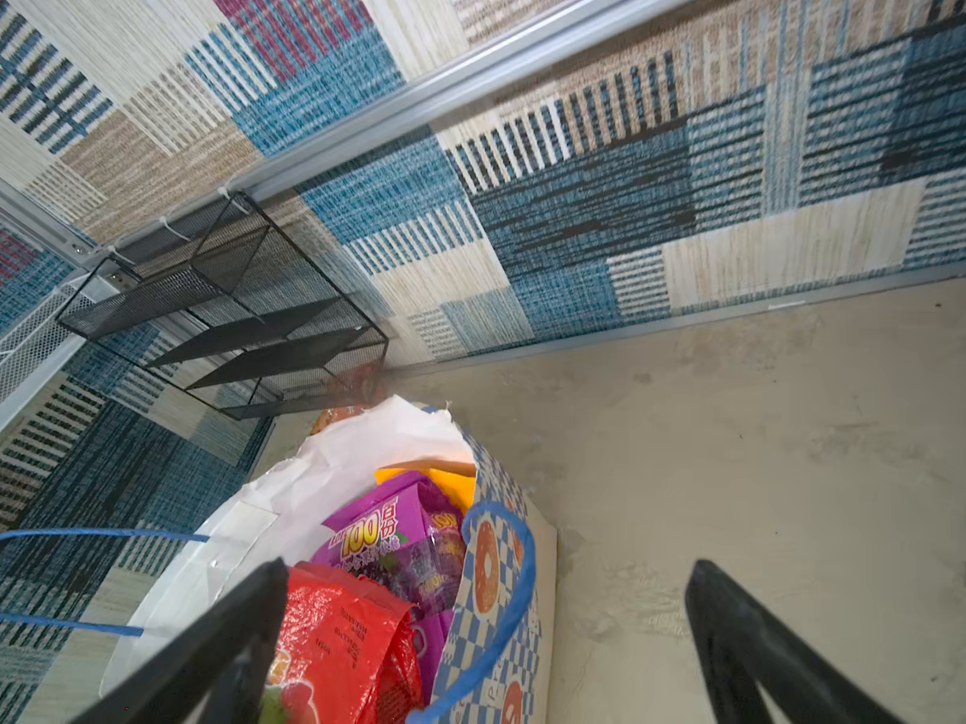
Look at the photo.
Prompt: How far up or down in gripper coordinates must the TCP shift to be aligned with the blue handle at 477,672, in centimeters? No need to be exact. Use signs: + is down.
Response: 16

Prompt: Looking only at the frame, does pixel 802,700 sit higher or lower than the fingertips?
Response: Lower.

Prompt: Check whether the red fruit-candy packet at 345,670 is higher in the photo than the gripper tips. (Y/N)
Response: N.

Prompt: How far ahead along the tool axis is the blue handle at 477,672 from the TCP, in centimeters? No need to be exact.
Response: 6

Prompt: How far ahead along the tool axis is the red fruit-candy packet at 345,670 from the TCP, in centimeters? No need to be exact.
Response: 9

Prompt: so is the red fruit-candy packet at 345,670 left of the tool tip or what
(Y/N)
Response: Y.

